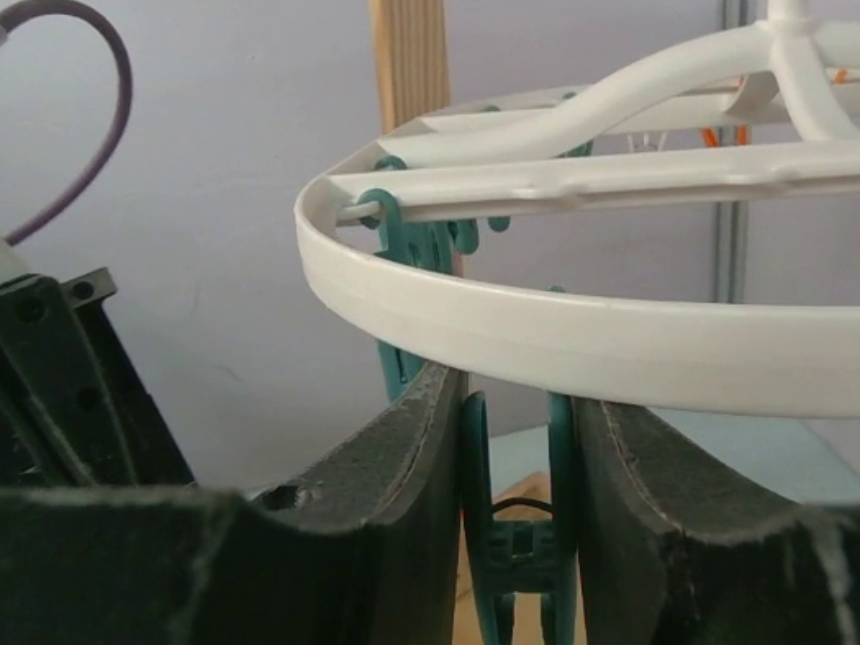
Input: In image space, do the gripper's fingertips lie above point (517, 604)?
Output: Yes
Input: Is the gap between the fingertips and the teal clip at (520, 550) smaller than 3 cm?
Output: No
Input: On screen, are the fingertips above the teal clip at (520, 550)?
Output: Yes
